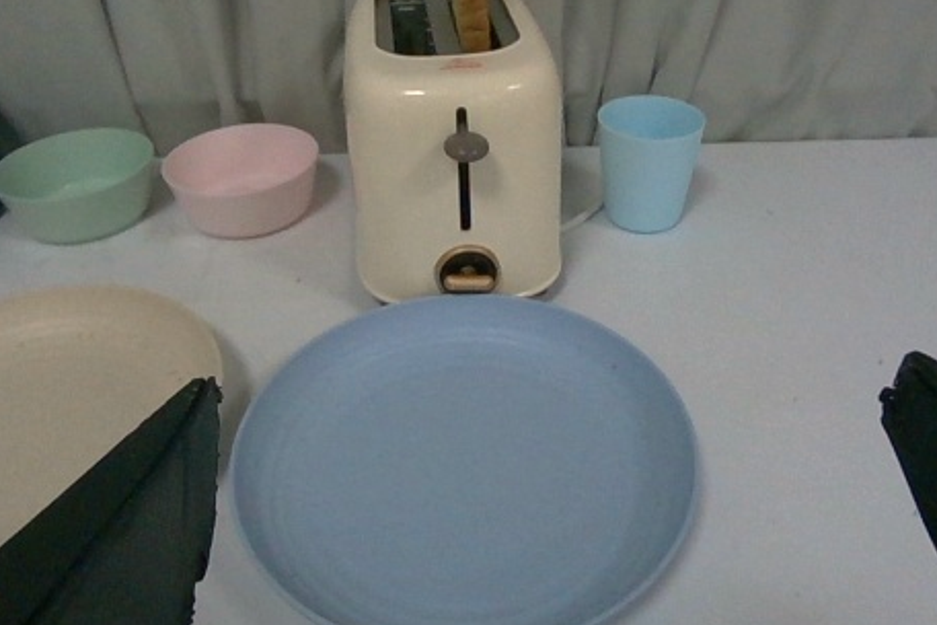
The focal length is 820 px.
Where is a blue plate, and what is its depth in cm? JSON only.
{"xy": [465, 471], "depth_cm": 41.0}
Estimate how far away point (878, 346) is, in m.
0.49
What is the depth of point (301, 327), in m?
0.52
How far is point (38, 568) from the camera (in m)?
0.07
